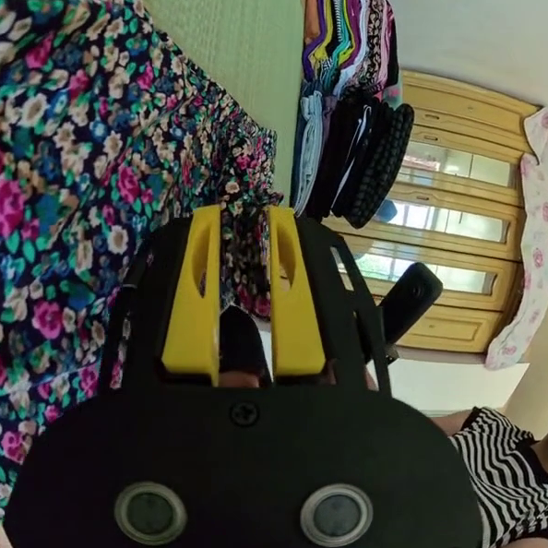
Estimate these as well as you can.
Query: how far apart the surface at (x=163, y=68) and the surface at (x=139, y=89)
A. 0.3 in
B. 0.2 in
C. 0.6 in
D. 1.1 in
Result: D
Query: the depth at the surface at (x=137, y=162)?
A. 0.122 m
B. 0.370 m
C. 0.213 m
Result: A
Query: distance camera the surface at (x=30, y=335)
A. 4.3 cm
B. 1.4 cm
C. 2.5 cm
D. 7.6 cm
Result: D
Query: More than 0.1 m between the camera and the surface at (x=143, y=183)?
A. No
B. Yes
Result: B
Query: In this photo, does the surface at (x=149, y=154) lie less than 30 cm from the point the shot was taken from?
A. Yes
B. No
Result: A
